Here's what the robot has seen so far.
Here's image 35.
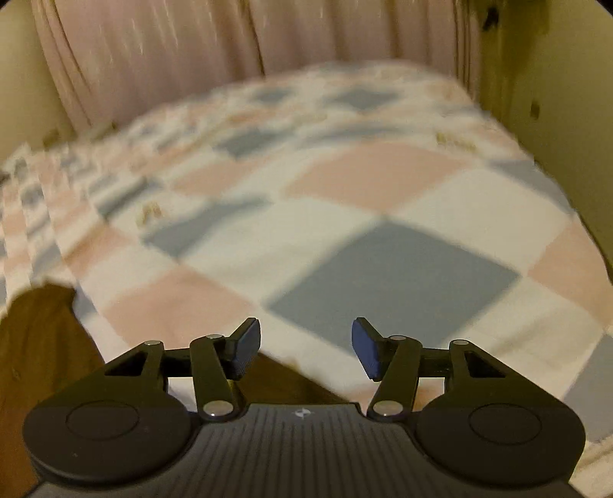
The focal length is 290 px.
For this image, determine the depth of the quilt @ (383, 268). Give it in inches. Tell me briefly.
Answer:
I'd estimate 8.9in.
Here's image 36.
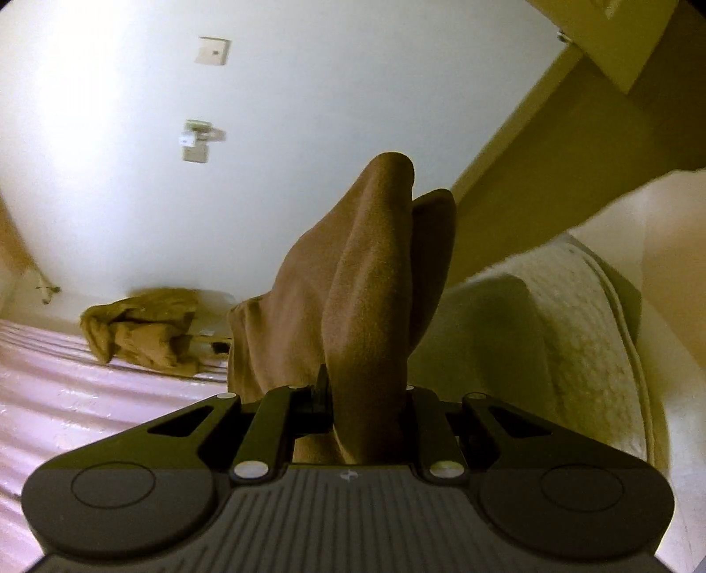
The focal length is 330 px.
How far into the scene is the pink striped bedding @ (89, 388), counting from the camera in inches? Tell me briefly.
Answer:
It's 54.9in away.
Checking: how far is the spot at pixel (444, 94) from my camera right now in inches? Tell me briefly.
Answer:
35.1in or so.
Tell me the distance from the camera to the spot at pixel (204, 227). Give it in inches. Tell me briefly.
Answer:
The camera is 52.2in from the spot at pixel (204, 227).
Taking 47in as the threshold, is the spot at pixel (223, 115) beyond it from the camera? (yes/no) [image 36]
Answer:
No
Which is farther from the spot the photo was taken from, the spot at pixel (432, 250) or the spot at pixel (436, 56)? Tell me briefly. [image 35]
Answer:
The spot at pixel (436, 56) is deeper.
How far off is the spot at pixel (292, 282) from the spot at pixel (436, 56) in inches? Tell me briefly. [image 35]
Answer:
Somewhere around 57.2in.
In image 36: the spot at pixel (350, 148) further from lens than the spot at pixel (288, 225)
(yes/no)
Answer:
No
